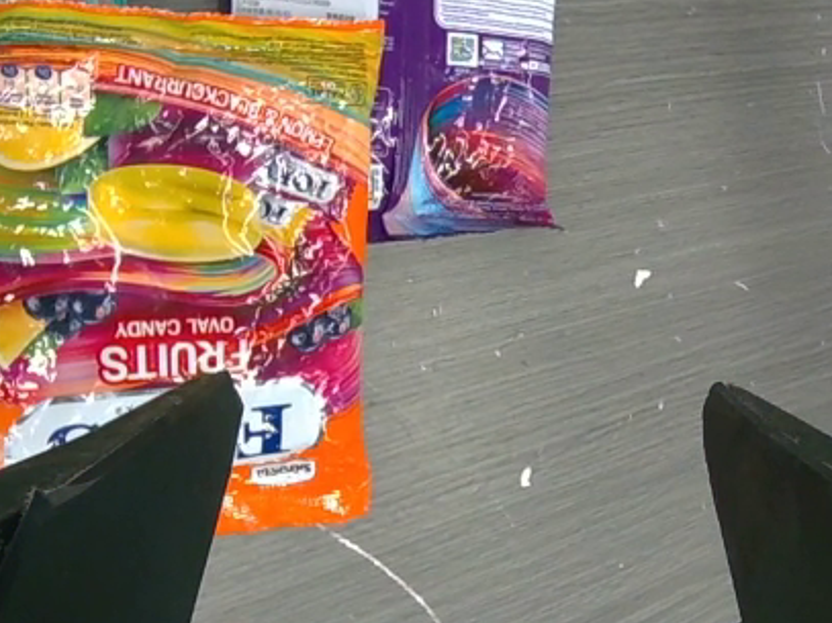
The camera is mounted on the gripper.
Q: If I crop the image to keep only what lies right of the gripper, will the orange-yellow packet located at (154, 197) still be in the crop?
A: no
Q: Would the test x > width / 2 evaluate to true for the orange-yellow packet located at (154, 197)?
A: no
